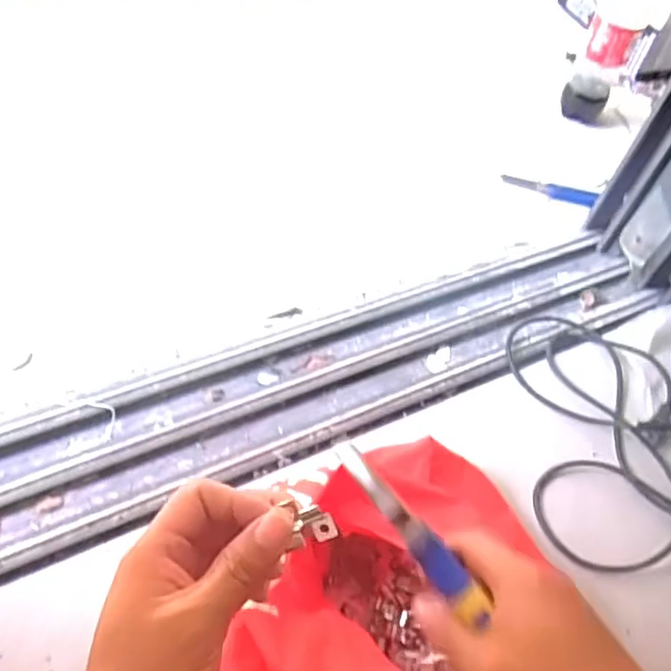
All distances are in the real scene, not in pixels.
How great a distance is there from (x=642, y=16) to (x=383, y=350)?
2.966 ft

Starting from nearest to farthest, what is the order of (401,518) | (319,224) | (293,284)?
(401,518) < (293,284) < (319,224)

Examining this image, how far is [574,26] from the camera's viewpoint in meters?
1.321

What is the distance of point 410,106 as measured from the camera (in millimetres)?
1203

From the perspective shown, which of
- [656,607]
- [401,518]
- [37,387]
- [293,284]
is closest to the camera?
[401,518]

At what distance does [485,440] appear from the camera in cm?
71.5

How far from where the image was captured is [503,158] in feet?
3.505

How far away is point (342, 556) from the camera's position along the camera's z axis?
598mm

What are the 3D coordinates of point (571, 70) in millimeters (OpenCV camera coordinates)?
(467, -524, 1219)

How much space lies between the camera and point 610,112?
1156mm

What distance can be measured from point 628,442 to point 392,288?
1.171ft

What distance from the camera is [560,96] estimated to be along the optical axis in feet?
3.867

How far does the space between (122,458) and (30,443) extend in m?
0.099

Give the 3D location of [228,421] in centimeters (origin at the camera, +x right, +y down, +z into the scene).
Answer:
(-12.2, 9.7, 69.8)

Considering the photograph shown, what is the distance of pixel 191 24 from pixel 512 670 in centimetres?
132.8

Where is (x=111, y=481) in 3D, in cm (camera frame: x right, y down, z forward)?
(-23.4, 15.3, 64.4)

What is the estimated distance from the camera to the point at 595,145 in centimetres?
108.3

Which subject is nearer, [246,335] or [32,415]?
[32,415]

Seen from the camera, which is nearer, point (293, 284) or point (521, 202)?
point (293, 284)

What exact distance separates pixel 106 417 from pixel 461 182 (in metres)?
0.674

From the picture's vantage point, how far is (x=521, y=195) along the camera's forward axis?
1.013 metres

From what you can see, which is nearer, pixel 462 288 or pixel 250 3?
pixel 462 288

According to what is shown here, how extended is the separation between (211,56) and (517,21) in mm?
674
